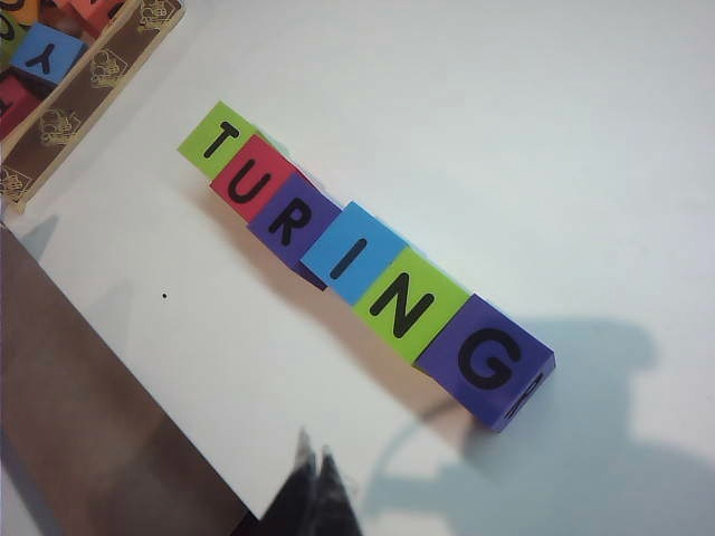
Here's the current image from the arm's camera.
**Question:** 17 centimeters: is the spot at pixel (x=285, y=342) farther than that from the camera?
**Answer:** yes

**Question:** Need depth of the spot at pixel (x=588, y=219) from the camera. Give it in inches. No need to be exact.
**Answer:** 12

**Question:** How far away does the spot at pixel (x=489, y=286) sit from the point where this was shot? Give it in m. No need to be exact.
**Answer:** 0.32

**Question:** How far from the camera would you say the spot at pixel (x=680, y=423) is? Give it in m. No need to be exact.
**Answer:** 0.27

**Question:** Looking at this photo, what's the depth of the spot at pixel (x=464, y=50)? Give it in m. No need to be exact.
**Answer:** 0.39

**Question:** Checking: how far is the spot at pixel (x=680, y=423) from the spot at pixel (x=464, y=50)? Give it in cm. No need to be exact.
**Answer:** 29

